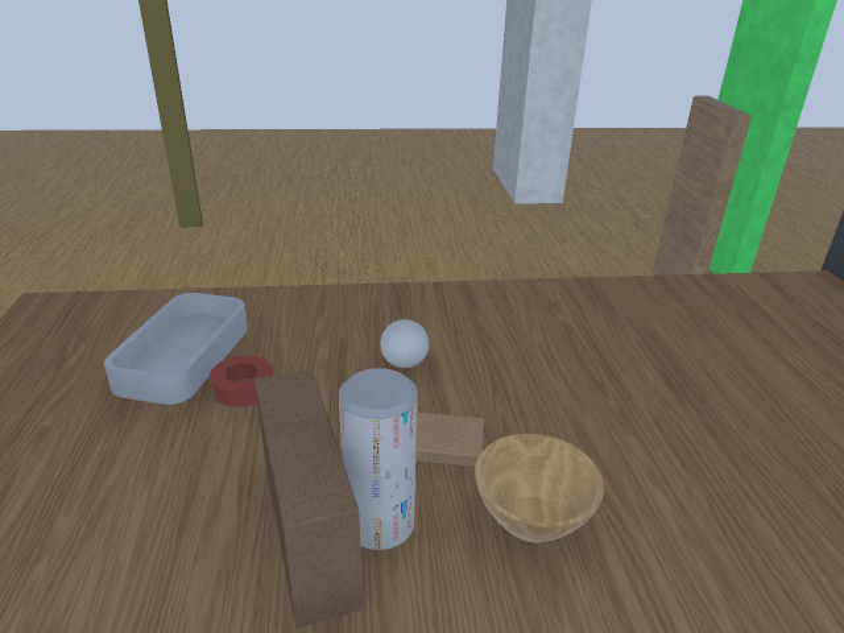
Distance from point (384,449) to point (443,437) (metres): 0.153 metres
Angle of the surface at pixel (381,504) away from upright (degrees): 0 degrees
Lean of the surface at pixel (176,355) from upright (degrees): 90 degrees
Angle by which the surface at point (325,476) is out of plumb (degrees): 90 degrees
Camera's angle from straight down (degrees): 59 degrees
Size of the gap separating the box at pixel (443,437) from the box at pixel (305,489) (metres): 0.066 metres
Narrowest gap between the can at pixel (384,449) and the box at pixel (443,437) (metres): 0.047 metres
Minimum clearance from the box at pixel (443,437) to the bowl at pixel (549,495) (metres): 0.032 metres
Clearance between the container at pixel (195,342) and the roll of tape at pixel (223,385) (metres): 0.012 metres
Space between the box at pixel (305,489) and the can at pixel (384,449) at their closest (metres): 0.004 metres
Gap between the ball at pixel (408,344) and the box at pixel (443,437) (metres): 0.071 metres
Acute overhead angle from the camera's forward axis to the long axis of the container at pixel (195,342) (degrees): 11 degrees
